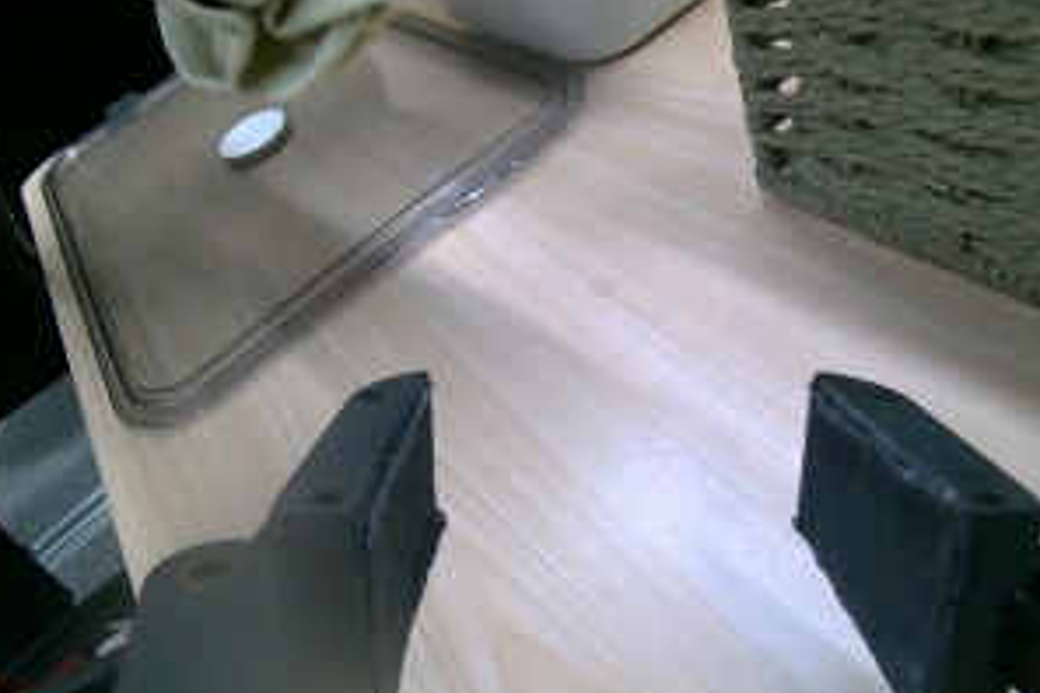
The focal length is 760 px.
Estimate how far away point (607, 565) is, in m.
0.16
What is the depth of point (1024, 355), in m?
0.15
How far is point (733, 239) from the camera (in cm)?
20.6
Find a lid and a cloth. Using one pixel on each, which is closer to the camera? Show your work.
Lid: pixel (215, 246), depth ≈ 30.9 cm
Cloth: pixel (267, 22), depth ≈ 16.9 cm
Compare the depths: 16.9 < 30.9
Closer: cloth
